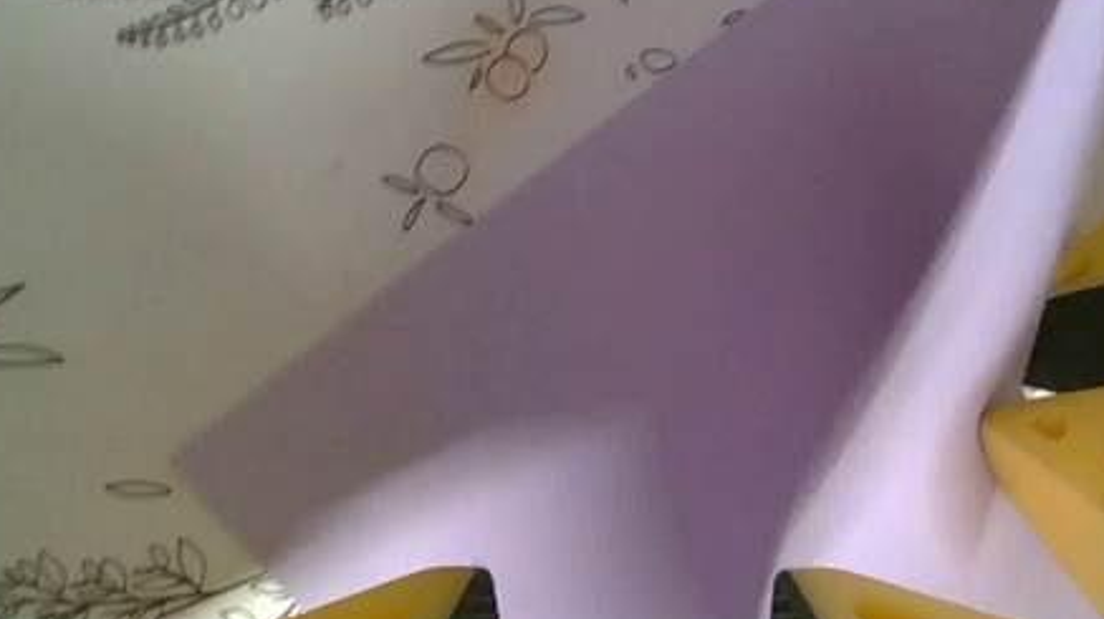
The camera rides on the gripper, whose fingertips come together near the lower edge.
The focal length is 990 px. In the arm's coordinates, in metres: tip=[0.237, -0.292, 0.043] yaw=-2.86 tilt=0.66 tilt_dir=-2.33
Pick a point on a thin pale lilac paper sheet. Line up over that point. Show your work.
Thin pale lilac paper sheet: at (592, 408)
Spot straight below the gripper: (502, 512)
Gap right in the picture ≈ 0.013 m
Gap up in the picture ≈ 0.011 m
Picture right, in the arm's axes = (cos(yaw), sin(yaw)) = (cos(-2.86), sin(-2.86)) = (-0.961, -0.278)
Picture up, in the arm's axes = (-sin(yaw), cos(yaw)) = (0.278, -0.961)
Move = gap right * picture right + gap up * picture up = 0.013 * (-0.961, -0.278) + 0.011 * (0.278, -0.961) = (-0.009, -0.014) m
Goal = tip + move = (0.237, -0.292) + (-0.009, -0.014) = (0.228, -0.306) m
Length of the move = sqrt((-0.009)^2 + (-0.014)^2) = 0.017 m
Lined up to begin with (within 0.02 m)? 0.017 < 0.02, so yes
